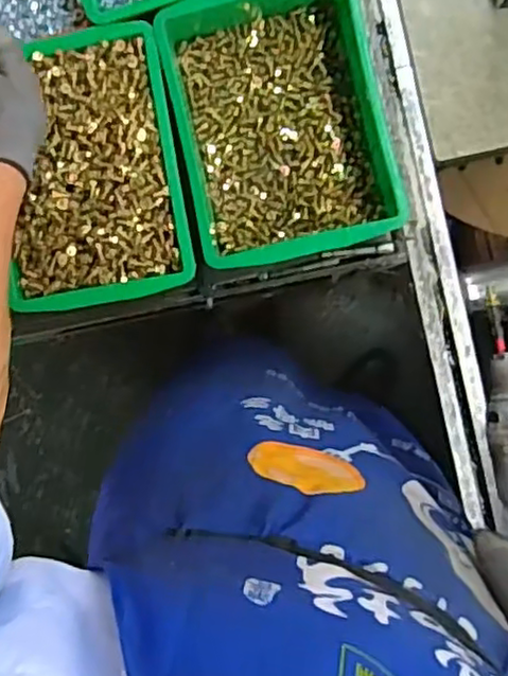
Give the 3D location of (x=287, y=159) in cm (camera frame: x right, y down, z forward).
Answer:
(3.1, -17.3, 67.3)

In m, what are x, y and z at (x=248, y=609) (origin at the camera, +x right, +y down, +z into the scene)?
(-0.004, 0.117, 0.317)

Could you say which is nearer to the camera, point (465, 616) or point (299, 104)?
point (465, 616)

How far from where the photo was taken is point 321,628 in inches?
12.40

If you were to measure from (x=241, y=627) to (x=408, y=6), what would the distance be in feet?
1.945

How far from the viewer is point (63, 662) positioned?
25.7cm

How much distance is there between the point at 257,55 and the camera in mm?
664

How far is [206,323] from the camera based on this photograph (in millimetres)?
1361

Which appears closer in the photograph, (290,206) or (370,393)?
(290,206)

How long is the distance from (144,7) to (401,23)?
0.815 ft

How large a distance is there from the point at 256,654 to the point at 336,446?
1.029ft

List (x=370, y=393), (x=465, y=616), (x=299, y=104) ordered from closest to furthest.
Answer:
(x=465, y=616) < (x=299, y=104) < (x=370, y=393)

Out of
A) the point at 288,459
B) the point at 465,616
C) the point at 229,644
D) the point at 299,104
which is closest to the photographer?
the point at 229,644

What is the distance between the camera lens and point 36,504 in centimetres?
147.6

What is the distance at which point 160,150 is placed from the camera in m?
0.616

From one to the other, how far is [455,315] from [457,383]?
6.5cm

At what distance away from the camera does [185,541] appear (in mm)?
428

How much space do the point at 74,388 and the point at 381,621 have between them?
1.236 metres

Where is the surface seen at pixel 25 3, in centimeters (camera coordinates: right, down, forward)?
(-22.4, -33.0, 64.2)

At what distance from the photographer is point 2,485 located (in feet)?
4.749

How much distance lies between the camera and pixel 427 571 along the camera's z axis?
1.513 feet

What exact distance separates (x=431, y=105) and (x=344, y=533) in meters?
0.421

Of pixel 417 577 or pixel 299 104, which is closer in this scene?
pixel 417 577
